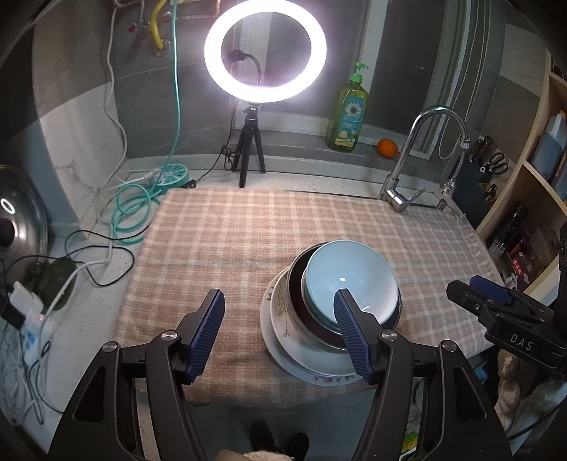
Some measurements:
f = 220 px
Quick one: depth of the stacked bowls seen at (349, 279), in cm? 23.6 cm.
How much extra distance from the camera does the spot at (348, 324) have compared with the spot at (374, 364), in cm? 2.8 cm.
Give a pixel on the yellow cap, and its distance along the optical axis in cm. Not found.
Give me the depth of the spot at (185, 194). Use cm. 48.3 cm.
